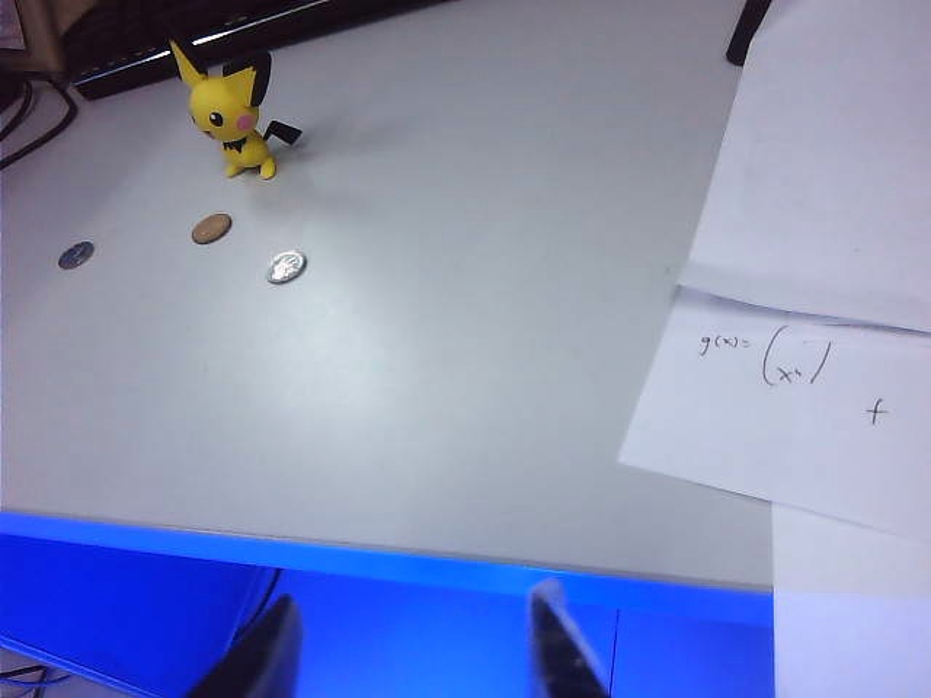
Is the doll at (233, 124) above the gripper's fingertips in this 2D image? yes
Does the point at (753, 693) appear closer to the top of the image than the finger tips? no
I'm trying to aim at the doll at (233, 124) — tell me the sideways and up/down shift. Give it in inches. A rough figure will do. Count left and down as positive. 4, 0
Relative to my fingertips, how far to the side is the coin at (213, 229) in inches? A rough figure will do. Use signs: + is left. 5
